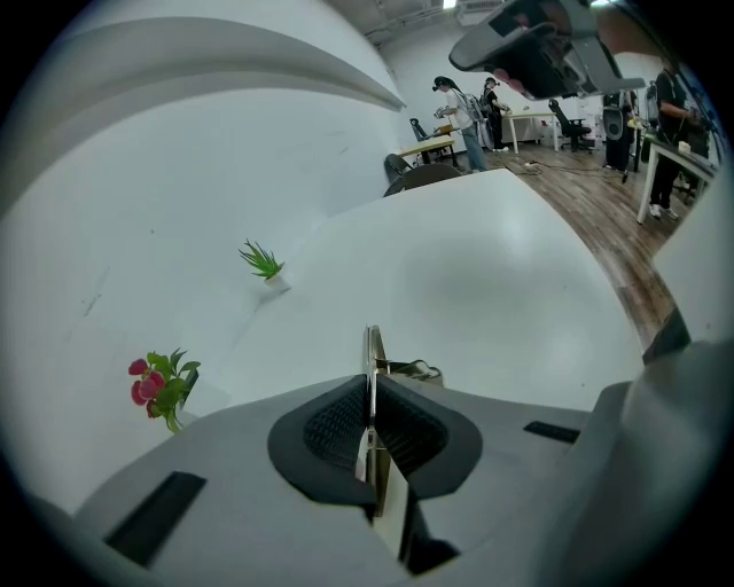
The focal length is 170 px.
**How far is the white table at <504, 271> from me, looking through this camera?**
Approx. 0.181 m.

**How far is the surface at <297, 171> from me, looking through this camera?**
Approx. 0.506 m.

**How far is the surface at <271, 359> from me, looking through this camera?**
Approx. 0.254 m.

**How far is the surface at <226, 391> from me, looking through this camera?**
Approx. 0.223 m.

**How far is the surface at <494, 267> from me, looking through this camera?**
Approx. 0.190 m.

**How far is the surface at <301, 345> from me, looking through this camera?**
Approx. 0.247 m.

